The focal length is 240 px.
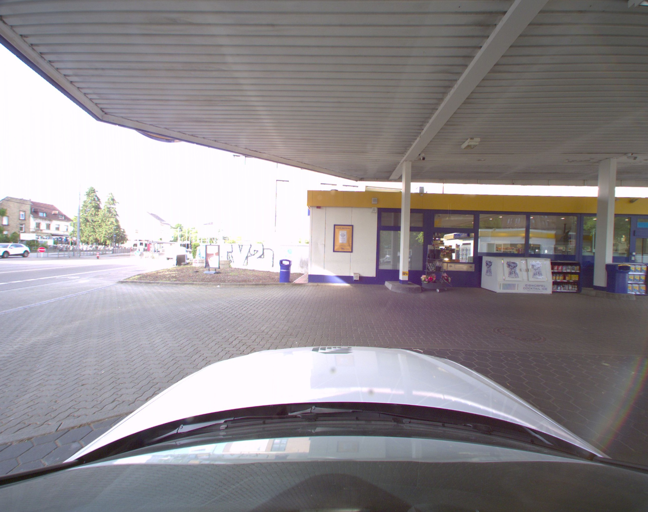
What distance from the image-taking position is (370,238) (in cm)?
932

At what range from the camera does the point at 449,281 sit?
813 centimetres

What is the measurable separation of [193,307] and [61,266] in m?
21.1

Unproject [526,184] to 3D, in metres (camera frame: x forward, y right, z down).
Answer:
(10.60, 8.65, -3.04)

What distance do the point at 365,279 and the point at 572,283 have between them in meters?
7.31

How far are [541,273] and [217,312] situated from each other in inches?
400

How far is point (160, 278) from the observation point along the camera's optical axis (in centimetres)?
1137

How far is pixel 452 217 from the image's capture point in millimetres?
10111

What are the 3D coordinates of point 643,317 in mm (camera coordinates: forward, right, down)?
(5706, 7410, 1472)

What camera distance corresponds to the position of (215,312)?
5.89 meters

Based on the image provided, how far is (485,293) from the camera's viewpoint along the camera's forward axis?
26.7 ft

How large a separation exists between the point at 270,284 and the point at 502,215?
9.81m

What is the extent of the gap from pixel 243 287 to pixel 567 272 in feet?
39.8

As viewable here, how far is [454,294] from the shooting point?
776 centimetres

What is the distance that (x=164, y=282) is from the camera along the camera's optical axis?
10.3 metres

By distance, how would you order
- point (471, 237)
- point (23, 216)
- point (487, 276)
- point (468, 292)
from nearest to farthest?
point (468, 292) < point (487, 276) < point (471, 237) < point (23, 216)

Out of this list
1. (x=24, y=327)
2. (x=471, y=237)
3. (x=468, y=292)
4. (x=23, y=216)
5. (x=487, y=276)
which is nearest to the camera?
(x=24, y=327)

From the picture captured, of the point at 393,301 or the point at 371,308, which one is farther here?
the point at 393,301

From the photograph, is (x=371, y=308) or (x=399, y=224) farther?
(x=399, y=224)

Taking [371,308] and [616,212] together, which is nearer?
[371,308]

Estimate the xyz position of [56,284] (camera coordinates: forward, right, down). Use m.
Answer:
(11.03, -12.39, 1.36)

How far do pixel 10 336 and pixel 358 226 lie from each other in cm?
894

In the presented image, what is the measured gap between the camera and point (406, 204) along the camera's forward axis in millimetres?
8370
